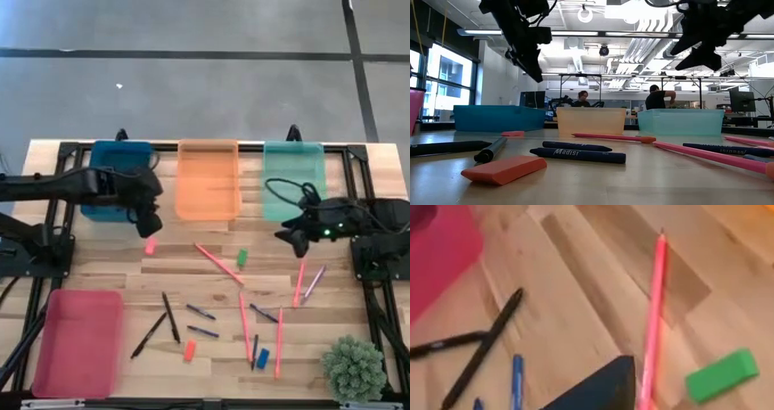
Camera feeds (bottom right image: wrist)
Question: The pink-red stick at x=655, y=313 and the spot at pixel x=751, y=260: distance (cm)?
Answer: They're about 8.8 centimetres apart.

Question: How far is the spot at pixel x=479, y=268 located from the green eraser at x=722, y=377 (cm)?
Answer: Straight line: 34.7 centimetres.

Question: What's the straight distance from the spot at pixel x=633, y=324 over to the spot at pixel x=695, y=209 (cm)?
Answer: That's roughly 11.5 centimetres.

